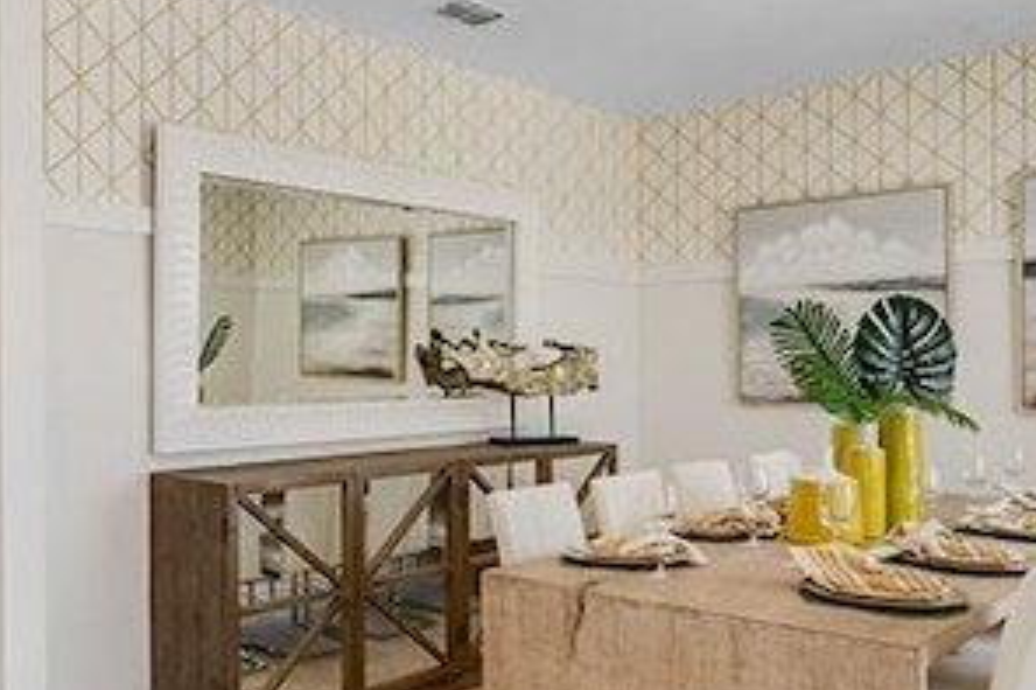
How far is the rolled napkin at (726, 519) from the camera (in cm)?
299.6
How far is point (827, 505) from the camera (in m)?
2.72
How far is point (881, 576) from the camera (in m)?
2.21
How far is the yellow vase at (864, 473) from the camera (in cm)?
289.6
